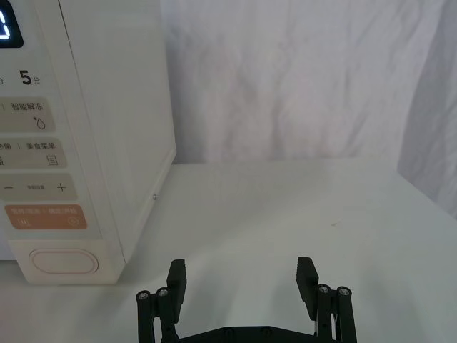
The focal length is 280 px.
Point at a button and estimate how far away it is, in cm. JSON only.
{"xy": [65, 261], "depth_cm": 24.2}
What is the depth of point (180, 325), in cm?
22.8
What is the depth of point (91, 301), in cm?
25.3
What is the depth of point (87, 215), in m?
0.22
